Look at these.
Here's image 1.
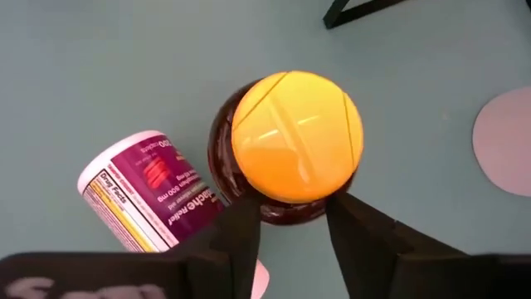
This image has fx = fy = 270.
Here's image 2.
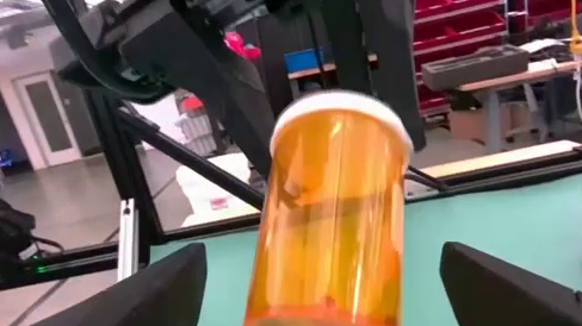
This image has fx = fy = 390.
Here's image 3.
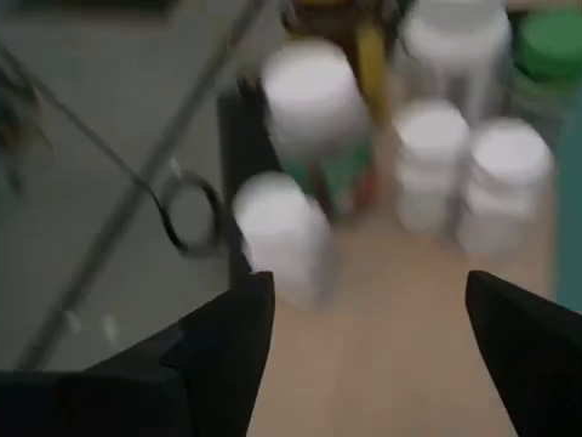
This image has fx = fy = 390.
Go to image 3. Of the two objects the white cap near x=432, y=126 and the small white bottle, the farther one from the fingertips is the white cap.
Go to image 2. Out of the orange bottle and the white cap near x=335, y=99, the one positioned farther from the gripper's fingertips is the white cap.
